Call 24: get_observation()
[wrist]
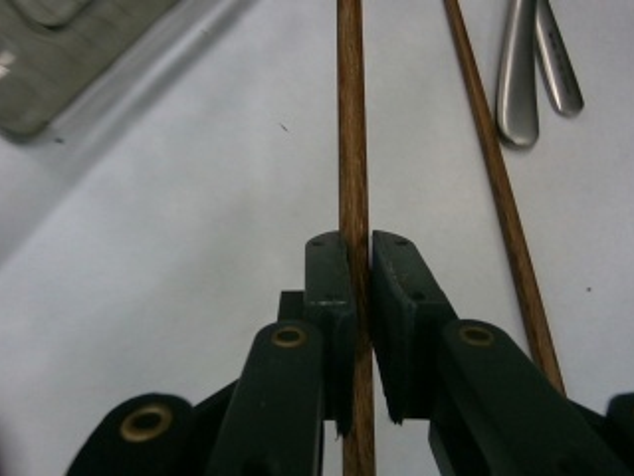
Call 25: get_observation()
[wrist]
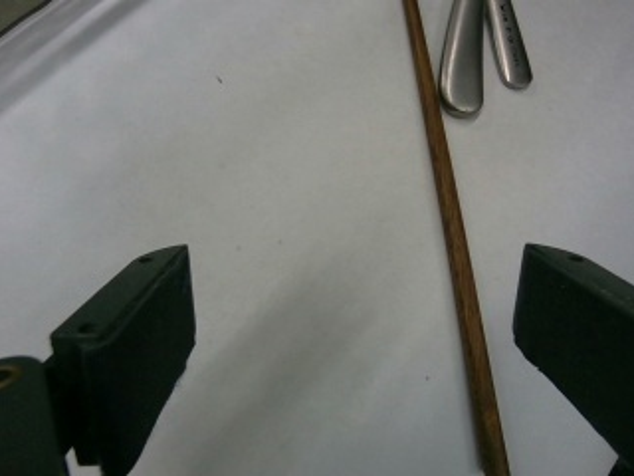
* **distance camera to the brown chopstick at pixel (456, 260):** 6.0 inches
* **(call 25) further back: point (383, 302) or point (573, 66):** point (573, 66)
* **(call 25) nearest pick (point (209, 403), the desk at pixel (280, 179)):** point (209, 403)
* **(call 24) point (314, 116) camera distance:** 6.9 inches
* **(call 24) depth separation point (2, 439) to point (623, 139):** 1.5 inches
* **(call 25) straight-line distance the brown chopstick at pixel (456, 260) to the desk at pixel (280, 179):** 2.7 inches
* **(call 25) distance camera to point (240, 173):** 6.2 inches
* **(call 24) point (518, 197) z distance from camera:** 6.7 inches
